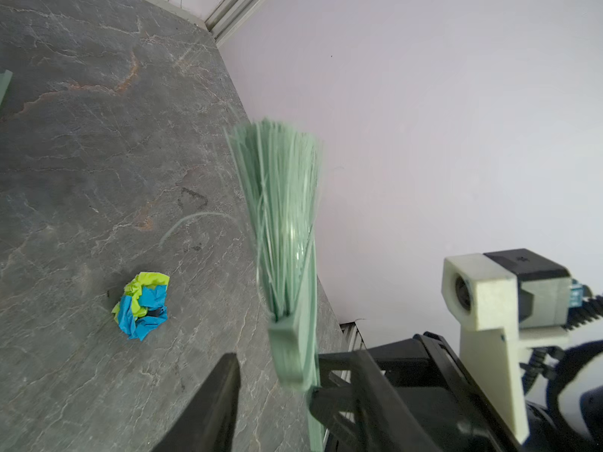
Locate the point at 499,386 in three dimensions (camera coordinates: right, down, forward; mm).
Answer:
(105, 80, 142)

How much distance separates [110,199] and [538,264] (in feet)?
1.091

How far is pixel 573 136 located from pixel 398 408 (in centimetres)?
56.8

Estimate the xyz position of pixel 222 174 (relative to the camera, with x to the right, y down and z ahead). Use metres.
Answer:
(-0.127, -0.077, 0.401)

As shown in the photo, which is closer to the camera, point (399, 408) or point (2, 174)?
point (399, 408)

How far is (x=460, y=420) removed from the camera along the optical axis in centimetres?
13.5

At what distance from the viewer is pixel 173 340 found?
10.22 inches

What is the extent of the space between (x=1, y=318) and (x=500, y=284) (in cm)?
30.4

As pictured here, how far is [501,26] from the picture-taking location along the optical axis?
0.410 metres

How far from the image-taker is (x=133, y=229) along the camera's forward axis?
0.847ft

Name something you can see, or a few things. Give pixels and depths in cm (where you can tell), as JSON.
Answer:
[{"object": "brush", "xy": [286, 234]}, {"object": "scraps", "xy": [141, 305], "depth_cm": 23.1}]

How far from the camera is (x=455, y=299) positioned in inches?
5.91

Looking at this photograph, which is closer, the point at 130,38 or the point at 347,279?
the point at 130,38

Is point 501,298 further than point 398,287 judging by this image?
No

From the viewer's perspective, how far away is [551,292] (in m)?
0.125

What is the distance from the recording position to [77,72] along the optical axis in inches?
10.03

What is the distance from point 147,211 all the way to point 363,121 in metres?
0.419

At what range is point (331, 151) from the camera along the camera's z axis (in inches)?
21.64
